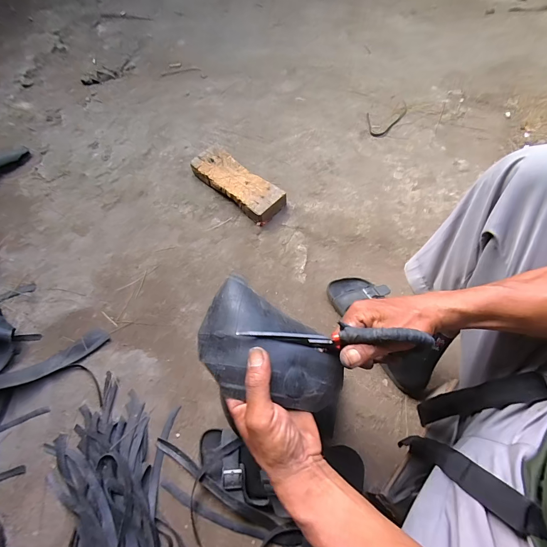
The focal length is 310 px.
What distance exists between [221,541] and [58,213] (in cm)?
88.5

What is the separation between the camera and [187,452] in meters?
0.581

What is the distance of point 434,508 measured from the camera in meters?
0.363

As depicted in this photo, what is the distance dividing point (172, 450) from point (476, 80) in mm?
1485

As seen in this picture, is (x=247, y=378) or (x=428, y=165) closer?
(x=247, y=378)

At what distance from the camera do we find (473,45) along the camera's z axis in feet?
3.911

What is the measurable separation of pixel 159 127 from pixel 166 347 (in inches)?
28.94

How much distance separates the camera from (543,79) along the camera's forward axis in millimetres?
1118

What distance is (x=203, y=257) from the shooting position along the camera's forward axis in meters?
0.817

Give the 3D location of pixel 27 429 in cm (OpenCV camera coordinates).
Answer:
(-47.8, 30.3, 60.0)

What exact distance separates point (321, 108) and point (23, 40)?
1190mm

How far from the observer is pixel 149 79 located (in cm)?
113.4

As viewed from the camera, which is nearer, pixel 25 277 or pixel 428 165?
pixel 25 277

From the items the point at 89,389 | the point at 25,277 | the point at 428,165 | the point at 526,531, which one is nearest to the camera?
the point at 526,531

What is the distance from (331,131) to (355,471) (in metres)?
0.924

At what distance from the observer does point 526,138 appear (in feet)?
3.369

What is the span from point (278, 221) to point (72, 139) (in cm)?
72.8

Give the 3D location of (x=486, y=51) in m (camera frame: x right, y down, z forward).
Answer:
(0.820, -0.857, 1.194)

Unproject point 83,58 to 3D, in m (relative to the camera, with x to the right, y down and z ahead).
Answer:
(-0.725, -0.820, 1.179)

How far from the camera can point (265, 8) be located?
125.2cm

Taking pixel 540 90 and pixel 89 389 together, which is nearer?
pixel 89 389

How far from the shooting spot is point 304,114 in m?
1.027

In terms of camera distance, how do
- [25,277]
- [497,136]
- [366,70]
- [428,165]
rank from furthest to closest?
[366,70], [497,136], [428,165], [25,277]
